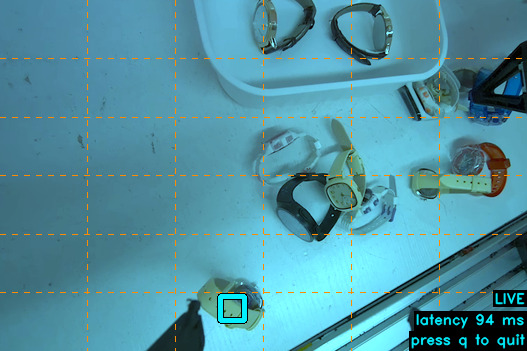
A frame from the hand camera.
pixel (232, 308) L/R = left
